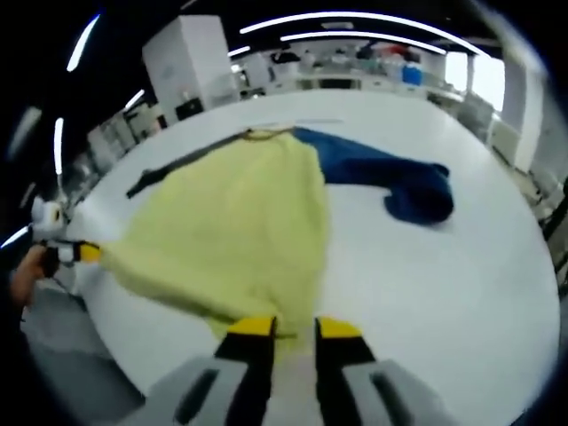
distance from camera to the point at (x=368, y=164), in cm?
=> approx. 20.4 cm
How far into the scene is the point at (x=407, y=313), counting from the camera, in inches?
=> approx. 4.4 in
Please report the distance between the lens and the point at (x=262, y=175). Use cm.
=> approx. 25.8 cm
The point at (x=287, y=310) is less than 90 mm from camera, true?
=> no
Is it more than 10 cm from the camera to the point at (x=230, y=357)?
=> no
